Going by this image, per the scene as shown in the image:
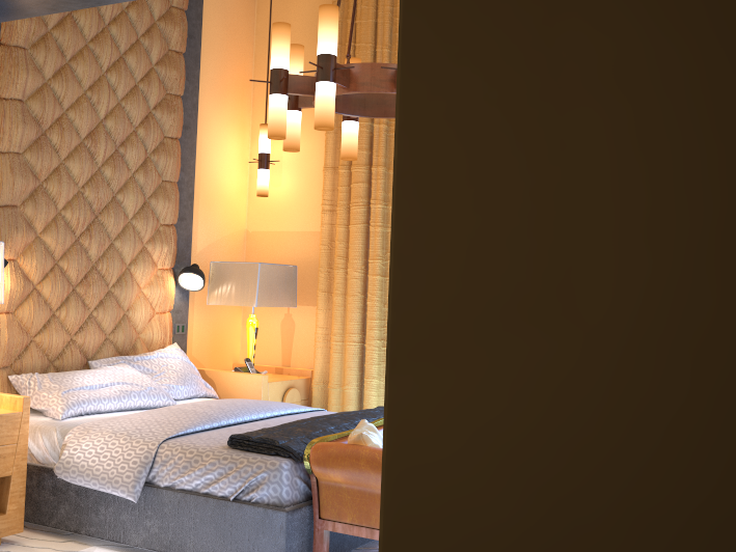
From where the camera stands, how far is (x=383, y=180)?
20.5 ft

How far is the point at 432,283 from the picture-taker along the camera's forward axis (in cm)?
100

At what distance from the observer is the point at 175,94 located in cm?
613

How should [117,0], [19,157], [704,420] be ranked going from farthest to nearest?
[19,157] → [117,0] → [704,420]

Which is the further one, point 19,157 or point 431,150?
point 19,157

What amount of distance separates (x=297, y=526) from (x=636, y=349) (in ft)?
10.5

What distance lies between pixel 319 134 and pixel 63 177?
6.84 feet

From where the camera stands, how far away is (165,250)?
604 centimetres

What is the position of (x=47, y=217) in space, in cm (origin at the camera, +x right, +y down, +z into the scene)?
(-182, -33, 516)

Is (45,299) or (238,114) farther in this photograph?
(238,114)

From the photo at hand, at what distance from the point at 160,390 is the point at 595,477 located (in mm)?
4649

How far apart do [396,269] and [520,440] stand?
23cm

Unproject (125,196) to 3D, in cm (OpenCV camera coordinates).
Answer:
(-152, -50, 572)

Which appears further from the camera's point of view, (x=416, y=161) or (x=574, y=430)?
(x=416, y=161)

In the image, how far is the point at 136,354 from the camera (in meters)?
5.85

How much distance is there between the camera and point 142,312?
588 centimetres

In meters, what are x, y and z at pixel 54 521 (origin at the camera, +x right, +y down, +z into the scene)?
(-1.52, 1.19, 4.45)

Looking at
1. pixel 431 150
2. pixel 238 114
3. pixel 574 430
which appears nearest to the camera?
pixel 574 430

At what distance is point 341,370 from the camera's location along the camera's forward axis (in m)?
6.34

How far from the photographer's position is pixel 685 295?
875 mm

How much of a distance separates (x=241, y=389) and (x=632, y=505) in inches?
212

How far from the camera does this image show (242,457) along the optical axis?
4.02 metres

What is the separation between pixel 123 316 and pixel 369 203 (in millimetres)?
1819
